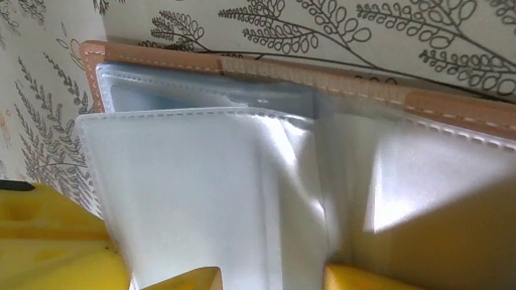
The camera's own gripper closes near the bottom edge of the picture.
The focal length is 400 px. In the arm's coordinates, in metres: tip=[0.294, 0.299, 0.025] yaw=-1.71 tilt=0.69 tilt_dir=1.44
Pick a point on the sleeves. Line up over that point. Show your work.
Sleeves: pixel (207, 196)
Going straight down, the gripper lands at: (284, 274)
Offset right in the picture ≈ -0.019 m
Offset up in the picture ≈ 0.019 m
Picture right, in the arm's axes = (cos(yaw), sin(yaw)) = (cos(-1.71), sin(-1.71)) = (-0.139, -0.990)
Picture up, in the arm's axes = (-sin(yaw), cos(yaw)) = (0.990, -0.139)
Move = offset right * picture right + offset up * picture up = -0.019 * (-0.139, -0.990) + 0.019 * (0.990, -0.139) = (0.021, 0.016) m
Target = tip + move = (0.294, 0.299) + (0.021, 0.016) = (0.315, 0.315) m
Length of the move = sqrt(0.021^2 + 0.016^2) = 0.026 m
Already lined up (within 0.02 m)? 0.026 >= 0.02, so no
